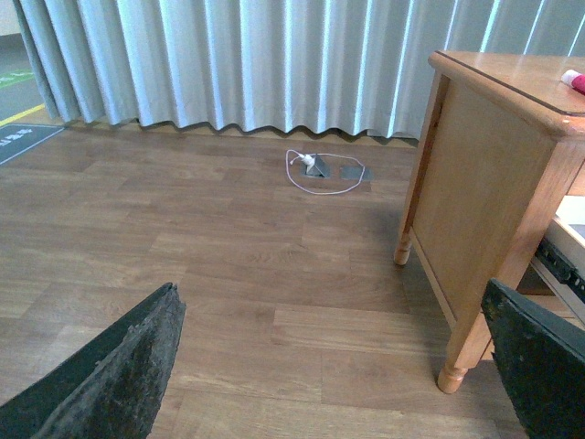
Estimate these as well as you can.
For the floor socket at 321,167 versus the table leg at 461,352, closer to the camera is the table leg.
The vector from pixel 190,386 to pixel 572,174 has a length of 26 inches.
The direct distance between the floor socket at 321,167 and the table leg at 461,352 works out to 41 inches.
